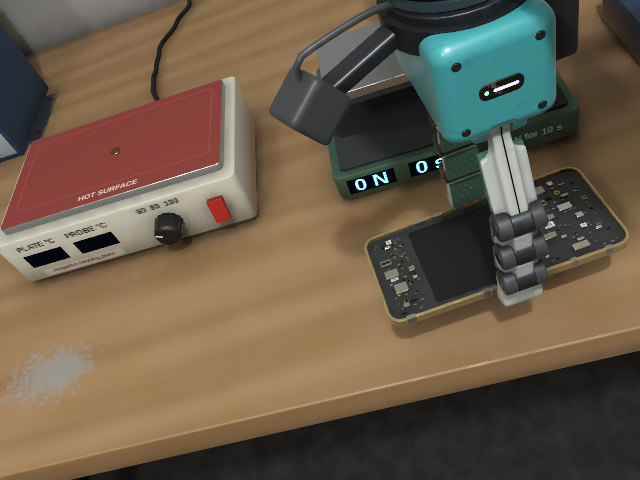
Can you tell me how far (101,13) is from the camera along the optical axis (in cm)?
89.4

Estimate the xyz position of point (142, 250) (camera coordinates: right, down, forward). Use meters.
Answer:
(-0.163, 0.010, 0.561)

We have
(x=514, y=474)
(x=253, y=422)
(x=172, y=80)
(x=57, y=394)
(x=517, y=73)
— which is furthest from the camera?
(x=514, y=474)

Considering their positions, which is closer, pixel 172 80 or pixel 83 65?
pixel 172 80

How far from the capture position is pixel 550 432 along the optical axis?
3.632 ft

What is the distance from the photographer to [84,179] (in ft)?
1.794

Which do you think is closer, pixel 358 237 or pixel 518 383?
pixel 358 237

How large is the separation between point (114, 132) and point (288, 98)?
1.230 ft

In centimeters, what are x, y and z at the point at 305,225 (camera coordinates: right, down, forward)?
(-1.2, -1.2, 51.8)

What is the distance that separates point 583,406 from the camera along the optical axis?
111.9 centimetres

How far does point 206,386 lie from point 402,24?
11.77 inches

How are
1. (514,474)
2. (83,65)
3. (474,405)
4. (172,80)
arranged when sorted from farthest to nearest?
(474,405)
(514,474)
(83,65)
(172,80)

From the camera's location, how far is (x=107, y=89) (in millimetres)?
780

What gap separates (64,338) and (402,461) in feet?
2.659

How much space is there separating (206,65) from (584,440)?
89.9 cm

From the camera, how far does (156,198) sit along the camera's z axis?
1.671ft

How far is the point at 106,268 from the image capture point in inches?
22.04

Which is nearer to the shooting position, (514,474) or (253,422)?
(253,422)

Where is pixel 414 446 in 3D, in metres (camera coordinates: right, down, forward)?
(0.181, 0.395, 1.166)

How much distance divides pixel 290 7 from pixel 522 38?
59.1 centimetres

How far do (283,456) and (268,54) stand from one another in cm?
83.6

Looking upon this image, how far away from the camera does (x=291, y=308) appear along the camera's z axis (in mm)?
466

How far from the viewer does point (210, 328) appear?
0.477 metres
